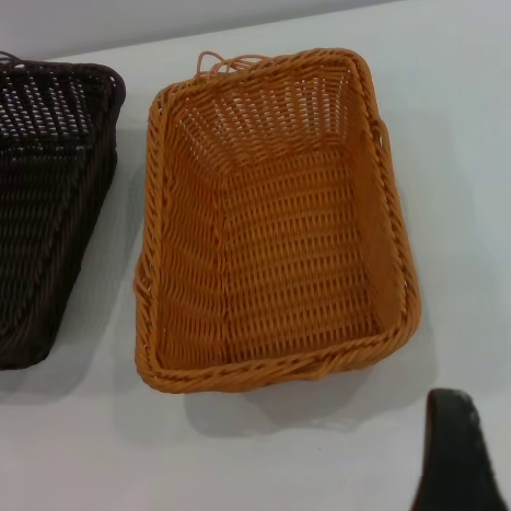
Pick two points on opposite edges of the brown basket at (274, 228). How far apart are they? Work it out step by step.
Actual size ≈ 19.0 cm
Edges: (145, 224), (402, 217)
Size in the image = sqrt((402 - 145)^2 + (224 - 217)^2) = 257 px
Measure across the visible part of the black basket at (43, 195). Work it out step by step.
Actual size ≈ 25.3 cm
Edges: (56, 62), (56, 336)
Size in the image = 336 - 62 = 274 px
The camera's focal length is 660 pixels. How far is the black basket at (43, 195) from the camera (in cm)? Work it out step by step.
Depth = focal length * actual size / size in the image = 660 * 25.3 / 274 = 60.9 cm
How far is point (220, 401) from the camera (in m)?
0.503
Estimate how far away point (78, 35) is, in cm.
74.8
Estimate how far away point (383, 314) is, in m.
0.491
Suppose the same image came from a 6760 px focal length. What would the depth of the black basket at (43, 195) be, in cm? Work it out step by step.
Depth = focal length * actual size / size in the image = 6760 * 25.3 / 274 = 624.2 cm
